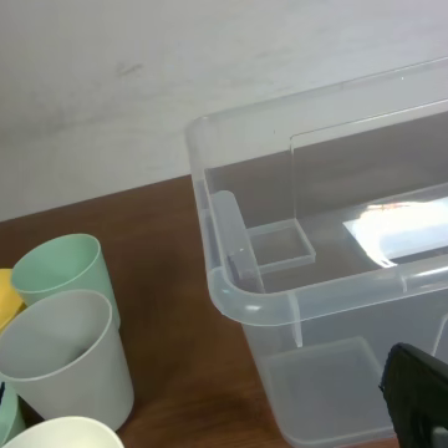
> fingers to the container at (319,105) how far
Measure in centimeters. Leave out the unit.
33.7
